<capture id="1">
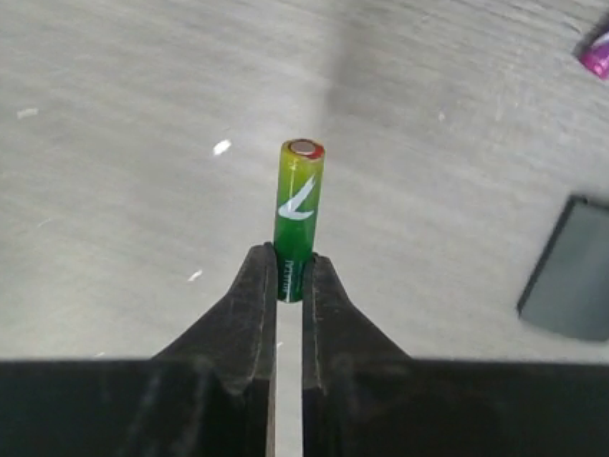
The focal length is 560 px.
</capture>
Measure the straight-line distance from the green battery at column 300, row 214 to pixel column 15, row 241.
0.173 m.
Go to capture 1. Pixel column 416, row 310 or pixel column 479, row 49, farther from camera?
Pixel column 416, row 310.
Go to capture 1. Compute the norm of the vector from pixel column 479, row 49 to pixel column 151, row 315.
0.181 m.
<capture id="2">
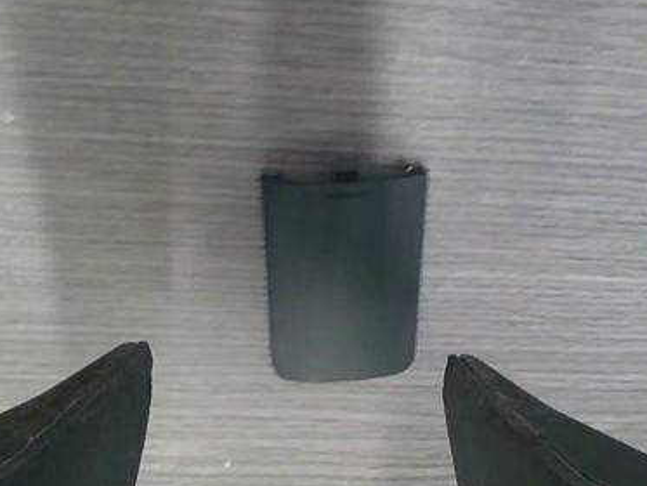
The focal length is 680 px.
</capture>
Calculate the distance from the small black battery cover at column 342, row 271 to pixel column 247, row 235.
0.025 m.
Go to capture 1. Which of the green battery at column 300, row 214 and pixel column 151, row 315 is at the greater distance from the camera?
Pixel column 151, row 315.
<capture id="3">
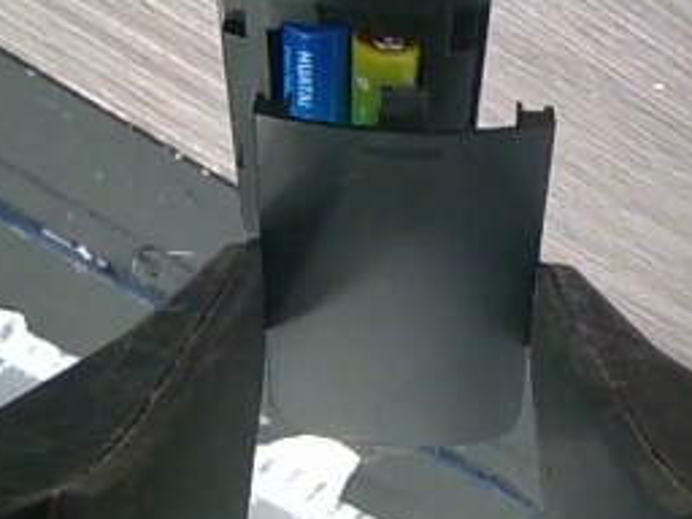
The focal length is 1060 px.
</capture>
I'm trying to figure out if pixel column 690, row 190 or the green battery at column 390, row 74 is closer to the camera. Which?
The green battery at column 390, row 74.
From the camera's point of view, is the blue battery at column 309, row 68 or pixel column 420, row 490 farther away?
Pixel column 420, row 490.
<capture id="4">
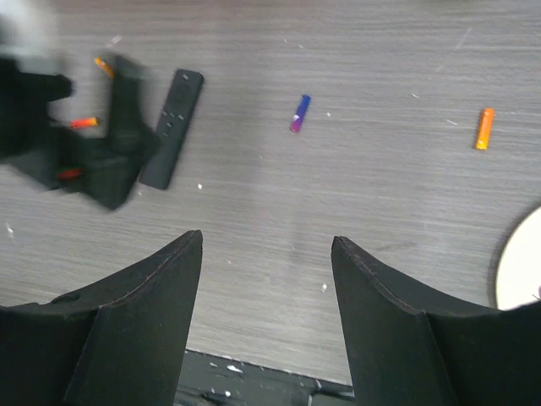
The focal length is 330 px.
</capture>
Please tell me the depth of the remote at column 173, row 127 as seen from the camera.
0.399 m.
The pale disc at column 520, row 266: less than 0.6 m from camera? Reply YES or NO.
YES.
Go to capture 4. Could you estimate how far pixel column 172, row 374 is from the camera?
0.110 m.
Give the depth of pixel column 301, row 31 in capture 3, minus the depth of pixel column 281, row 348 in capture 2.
-0.036 m.
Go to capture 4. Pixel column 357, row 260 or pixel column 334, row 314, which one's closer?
Pixel column 357, row 260.
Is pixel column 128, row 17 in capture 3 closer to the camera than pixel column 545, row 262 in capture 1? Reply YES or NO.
NO.
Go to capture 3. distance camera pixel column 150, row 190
0.351 m.
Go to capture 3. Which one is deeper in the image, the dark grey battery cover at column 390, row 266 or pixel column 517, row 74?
Pixel column 517, row 74.
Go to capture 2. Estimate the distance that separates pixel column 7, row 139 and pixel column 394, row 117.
0.085 m.
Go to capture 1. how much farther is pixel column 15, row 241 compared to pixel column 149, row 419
0.219 m.
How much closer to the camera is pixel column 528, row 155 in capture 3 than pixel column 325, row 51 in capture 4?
0.255 m.
